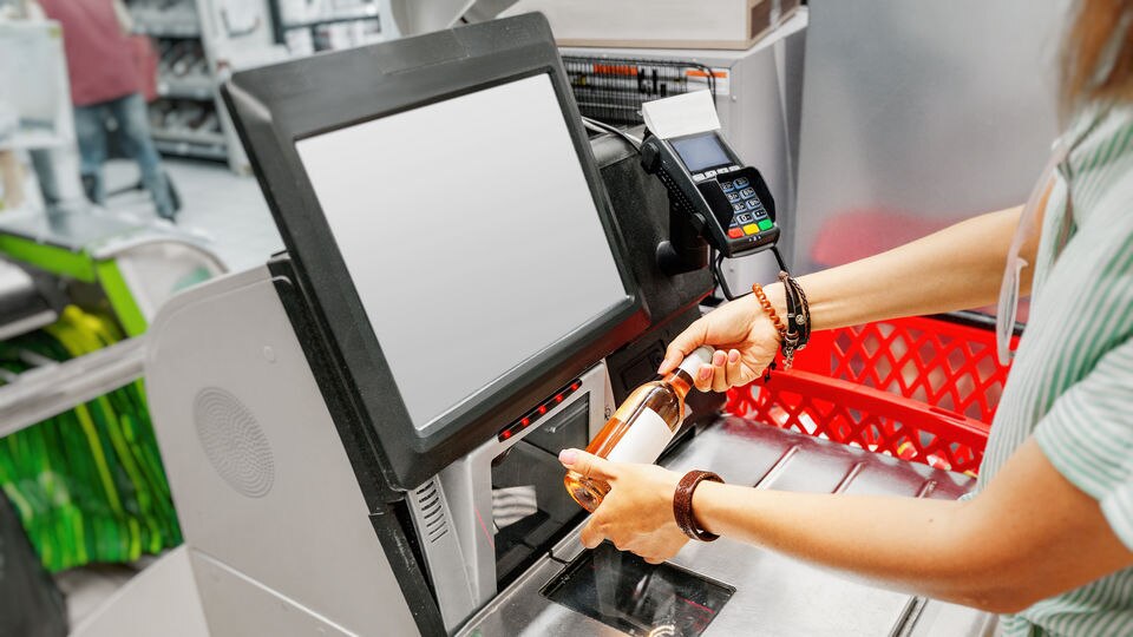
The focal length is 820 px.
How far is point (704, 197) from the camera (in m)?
1.221
